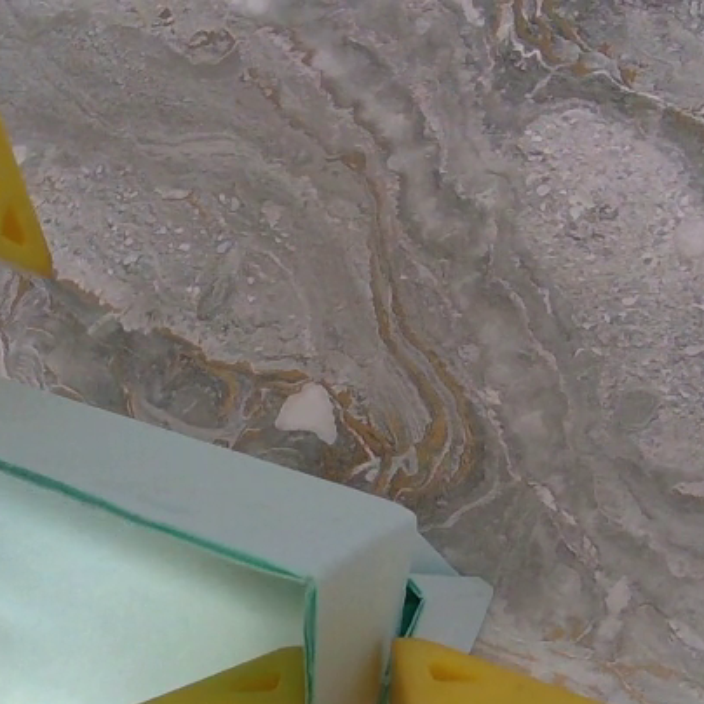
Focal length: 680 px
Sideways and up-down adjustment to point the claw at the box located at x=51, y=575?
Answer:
Left by 49 mm, then up by 3 mm.
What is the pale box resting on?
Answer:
A marble-patterned surface
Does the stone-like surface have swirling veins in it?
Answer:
Yes, it has swirling veins running through it.
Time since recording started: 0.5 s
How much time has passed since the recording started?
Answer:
0.5 s
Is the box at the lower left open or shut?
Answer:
The box is open at the top.
